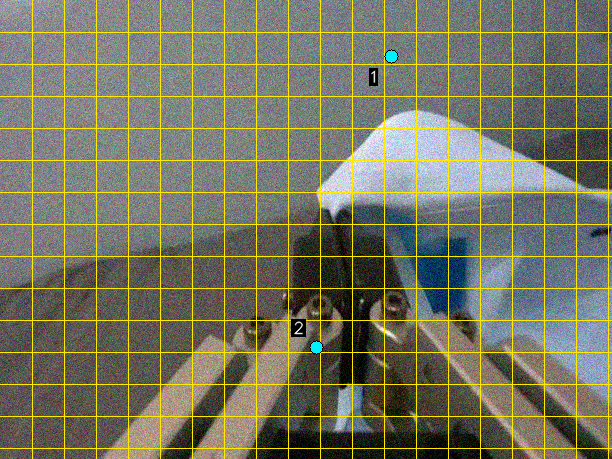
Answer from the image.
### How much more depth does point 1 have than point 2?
Approximately 40.8 cm

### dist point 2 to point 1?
Approximately 48.9 cm

